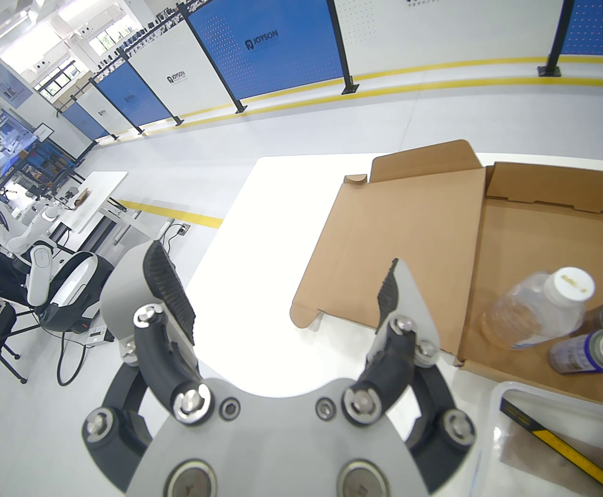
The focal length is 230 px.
How far back from the lens is point (330, 179)? Give it in m. Leave out the unit.
0.56
what depth is point (287, 91) at
Give it in m. Leave out the unit.
2.52
which is deeper point (154, 304) or point (96, 33)
point (96, 33)
Point (158, 236) or point (390, 461), farther from camera?
point (158, 236)
